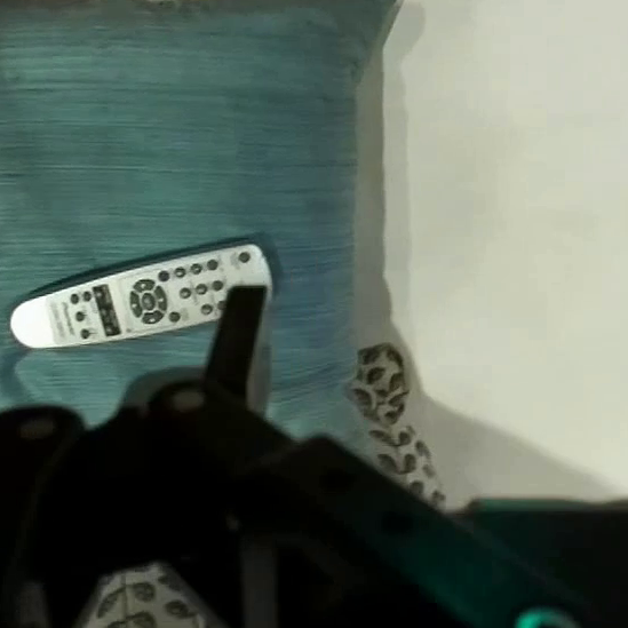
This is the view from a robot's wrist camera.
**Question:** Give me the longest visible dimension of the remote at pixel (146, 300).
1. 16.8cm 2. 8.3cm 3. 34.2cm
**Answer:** 1.

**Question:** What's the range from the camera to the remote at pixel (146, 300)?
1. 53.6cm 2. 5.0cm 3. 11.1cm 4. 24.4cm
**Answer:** 1.

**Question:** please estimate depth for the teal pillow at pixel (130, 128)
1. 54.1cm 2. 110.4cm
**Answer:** 1.

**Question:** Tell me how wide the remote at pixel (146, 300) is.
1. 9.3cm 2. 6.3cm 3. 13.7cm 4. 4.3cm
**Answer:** 4.

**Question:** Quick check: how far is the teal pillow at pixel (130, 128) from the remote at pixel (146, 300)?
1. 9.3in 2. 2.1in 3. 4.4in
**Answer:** 3.

